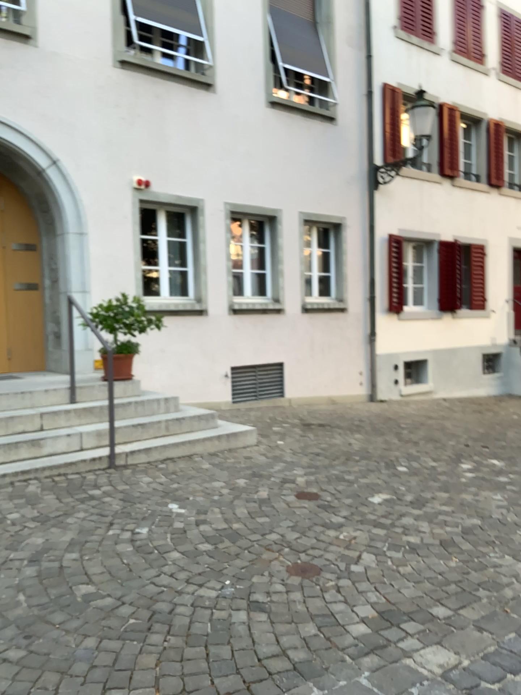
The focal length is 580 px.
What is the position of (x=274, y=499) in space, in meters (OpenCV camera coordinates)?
(0.11, 1.15, 4.21)

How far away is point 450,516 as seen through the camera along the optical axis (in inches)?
154

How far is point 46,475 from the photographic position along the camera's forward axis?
4785 millimetres

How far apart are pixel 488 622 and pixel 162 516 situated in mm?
2090

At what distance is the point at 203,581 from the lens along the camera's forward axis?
299 cm

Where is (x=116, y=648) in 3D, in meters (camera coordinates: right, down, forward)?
(-0.59, 1.27, 2.39)

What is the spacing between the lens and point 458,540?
12.0 ft

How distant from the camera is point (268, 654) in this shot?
2.42 metres

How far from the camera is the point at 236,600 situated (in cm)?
280

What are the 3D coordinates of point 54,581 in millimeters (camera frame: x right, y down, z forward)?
(-1033, 1214, 2932)

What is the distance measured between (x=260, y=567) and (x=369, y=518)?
1019 mm

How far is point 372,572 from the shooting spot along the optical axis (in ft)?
10.4

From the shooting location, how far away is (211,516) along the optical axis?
3889mm

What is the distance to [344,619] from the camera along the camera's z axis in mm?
2625

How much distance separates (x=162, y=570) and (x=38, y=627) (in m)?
0.73
